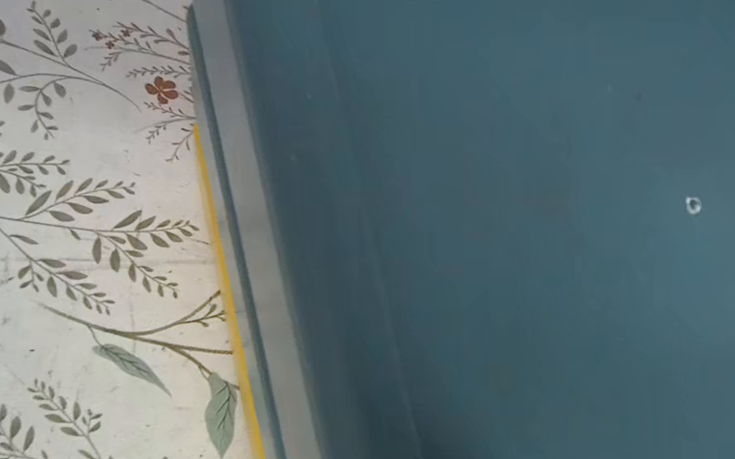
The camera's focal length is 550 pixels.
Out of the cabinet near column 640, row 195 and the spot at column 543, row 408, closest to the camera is the spot at column 543, row 408.
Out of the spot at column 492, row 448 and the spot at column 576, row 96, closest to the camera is the spot at column 492, row 448.
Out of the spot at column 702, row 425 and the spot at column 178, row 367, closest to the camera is the spot at column 702, row 425.
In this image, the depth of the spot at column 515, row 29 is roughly 11.5 centimeters.
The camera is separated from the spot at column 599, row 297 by 10.3 centimeters.
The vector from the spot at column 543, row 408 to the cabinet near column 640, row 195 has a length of 5.0 centimeters.
